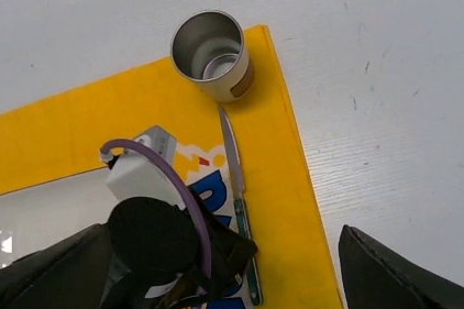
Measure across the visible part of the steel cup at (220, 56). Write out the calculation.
Actual size ≈ 9.4 cm
Endpoints: (181, 25), (251, 80)
Size in pixels = √((251 − 181)² + (80 − 25)²) = 89 px
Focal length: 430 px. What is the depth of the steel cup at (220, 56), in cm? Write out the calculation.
Depth = focal length × actual size ÷ size in pixels = 430 × 9.4 ÷ 89 = 45.4 cm
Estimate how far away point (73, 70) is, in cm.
56.6
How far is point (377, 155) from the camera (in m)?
0.46
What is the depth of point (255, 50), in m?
0.51
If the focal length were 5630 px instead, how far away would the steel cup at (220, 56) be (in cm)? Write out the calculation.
Depth = focal length × actual size ÷ size in pixels = 5630 × 9.4 ÷ 89 = 594.6 cm
